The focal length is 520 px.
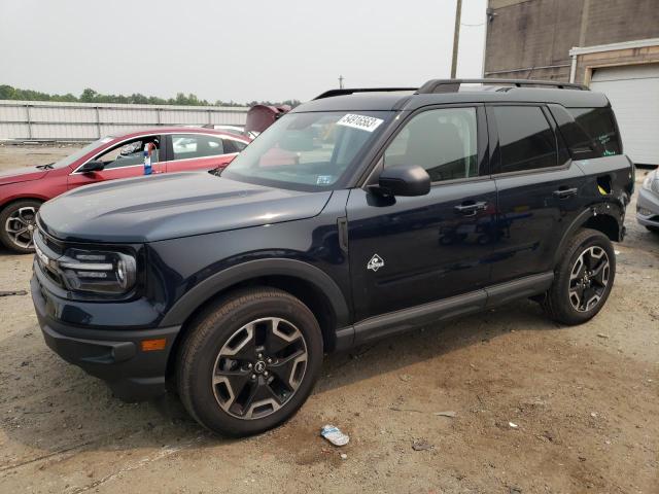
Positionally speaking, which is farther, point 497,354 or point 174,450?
point 497,354

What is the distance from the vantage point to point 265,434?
2885 mm

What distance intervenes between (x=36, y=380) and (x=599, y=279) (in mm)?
4443

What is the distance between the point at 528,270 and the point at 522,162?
0.82 m

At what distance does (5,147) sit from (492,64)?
25285 mm

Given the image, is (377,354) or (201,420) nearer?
(201,420)

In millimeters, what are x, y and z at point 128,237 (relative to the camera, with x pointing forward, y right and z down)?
(2447, -952, -46)

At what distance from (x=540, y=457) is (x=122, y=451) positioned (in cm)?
220

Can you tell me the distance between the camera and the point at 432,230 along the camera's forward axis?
3.25 meters

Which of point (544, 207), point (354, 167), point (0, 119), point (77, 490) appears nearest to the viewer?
point (77, 490)

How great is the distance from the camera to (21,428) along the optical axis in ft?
9.52

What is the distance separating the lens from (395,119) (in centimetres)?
321

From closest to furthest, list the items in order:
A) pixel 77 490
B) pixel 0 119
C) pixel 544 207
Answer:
pixel 77 490
pixel 544 207
pixel 0 119

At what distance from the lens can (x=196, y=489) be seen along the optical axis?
246cm

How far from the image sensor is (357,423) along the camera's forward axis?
3.01 meters

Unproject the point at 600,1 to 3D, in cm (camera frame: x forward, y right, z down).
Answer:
(2231, 1170, -1059)

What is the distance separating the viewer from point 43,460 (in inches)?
104

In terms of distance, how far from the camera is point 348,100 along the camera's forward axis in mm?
3656

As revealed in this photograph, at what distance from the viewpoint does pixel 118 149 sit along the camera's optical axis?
7.04 metres

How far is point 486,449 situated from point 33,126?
30.4 metres

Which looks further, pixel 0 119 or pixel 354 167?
pixel 0 119

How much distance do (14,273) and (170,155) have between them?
2.47 metres

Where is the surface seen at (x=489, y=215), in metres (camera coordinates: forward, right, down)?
(3.52, 1.09, -0.21)
